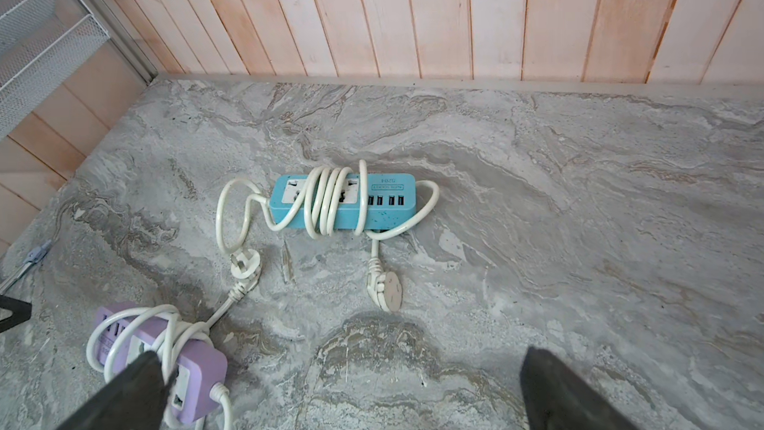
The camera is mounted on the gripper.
How much lateral travel brings the tool tip in line with the purple power strip at pixel (201,362)? Round it. -> Left 0.14m.
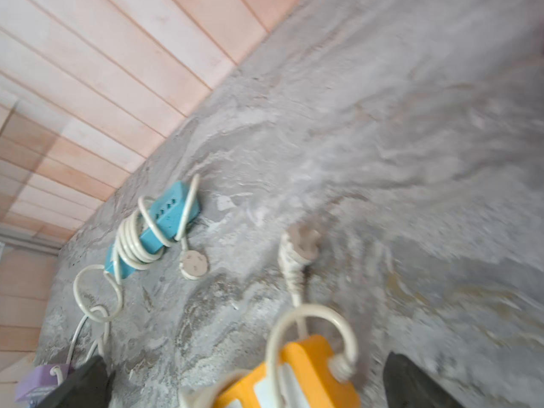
How much lateral travel brings the tool tip in line with the blue power strip at pixel (165,209)? Round it. -> Left 0.12m.
